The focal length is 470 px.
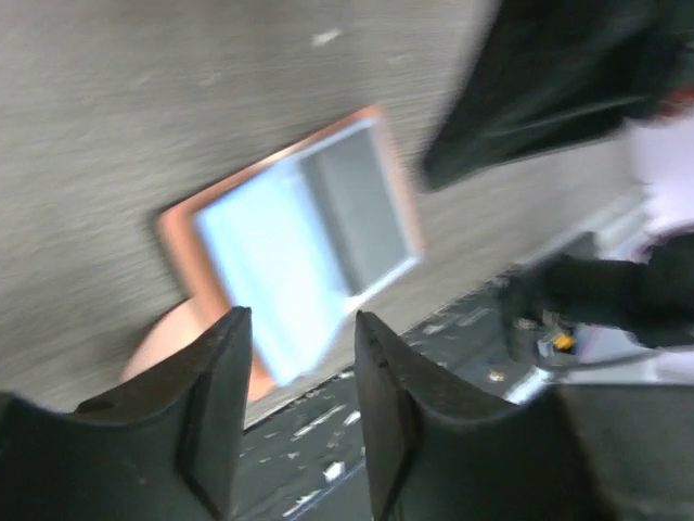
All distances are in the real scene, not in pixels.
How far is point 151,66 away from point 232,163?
0.06 m

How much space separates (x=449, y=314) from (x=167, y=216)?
23.1cm

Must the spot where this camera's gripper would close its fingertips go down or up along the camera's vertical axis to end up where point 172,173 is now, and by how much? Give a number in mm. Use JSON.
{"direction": "up", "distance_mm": 59}

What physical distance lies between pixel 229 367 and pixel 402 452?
4.9 centimetres

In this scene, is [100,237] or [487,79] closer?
[487,79]

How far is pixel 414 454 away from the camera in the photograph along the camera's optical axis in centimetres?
6.4

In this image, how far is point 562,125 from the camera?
18.8 cm

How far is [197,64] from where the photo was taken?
8.47 inches

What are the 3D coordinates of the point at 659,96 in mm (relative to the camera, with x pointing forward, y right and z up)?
(162, 103, 54)

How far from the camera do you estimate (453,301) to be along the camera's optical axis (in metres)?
0.36

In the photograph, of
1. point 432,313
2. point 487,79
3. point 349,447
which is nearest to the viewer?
point 487,79

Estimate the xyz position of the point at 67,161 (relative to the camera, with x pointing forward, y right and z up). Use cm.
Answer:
(17.7, -11.1, 4.0)

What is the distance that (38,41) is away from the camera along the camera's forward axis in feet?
0.56

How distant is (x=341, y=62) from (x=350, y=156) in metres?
0.06

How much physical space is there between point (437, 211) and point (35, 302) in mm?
260

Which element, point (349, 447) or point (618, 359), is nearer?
point (349, 447)

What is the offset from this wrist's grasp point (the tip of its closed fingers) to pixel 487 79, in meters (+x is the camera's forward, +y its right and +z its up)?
(0.013, 0.062, 0.080)

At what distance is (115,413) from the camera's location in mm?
64

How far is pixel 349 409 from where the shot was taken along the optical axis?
289mm

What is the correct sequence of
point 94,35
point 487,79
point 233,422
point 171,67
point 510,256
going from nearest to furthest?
point 233,422 → point 487,79 → point 94,35 → point 171,67 → point 510,256

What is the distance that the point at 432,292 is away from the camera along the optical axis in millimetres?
345

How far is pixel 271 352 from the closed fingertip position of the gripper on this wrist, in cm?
7.9

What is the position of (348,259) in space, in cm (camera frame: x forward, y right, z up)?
(26.7, 0.0, 0.0)

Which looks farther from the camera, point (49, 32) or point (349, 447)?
point (349, 447)

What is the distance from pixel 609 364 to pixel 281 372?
18.53 inches

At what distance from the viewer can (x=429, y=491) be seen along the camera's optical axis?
6.1 cm

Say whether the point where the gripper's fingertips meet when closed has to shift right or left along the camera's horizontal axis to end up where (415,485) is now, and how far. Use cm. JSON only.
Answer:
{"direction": "right", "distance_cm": 2.4}
